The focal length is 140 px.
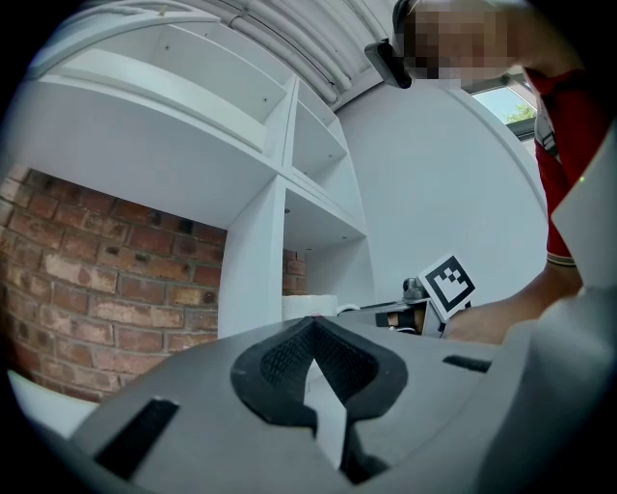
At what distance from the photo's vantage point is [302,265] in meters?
0.605

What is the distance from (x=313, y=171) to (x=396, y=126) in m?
0.730

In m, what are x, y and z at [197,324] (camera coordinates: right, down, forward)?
(-0.281, 0.197, 0.285)

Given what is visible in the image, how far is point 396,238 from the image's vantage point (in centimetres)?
62.1

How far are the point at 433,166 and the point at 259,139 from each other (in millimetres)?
814

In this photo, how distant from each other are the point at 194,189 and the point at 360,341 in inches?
11.41

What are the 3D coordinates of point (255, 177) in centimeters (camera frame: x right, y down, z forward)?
(-7.6, -9.8, 18.7)

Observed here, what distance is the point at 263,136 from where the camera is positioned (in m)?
0.168

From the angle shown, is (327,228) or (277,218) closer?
(277,218)

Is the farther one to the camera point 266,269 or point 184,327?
point 184,327

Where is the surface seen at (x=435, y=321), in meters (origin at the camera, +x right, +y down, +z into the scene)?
(0.150, 0.090, 0.130)

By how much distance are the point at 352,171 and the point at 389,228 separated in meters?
0.355

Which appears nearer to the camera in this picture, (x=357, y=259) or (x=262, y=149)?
(x=262, y=149)

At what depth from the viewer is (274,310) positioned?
0.444 feet

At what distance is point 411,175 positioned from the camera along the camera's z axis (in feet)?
2.012

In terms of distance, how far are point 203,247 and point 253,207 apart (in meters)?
0.239

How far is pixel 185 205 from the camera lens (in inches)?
9.19

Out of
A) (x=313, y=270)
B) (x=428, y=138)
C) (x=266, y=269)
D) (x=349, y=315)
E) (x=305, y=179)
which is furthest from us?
(x=428, y=138)

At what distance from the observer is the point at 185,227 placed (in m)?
0.317

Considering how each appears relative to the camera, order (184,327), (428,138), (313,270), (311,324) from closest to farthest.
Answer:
(311,324) < (184,327) < (313,270) < (428,138)

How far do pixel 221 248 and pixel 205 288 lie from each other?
0.121 metres

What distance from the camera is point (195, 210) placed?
25.2 centimetres

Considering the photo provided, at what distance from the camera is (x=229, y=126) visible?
5.12 inches
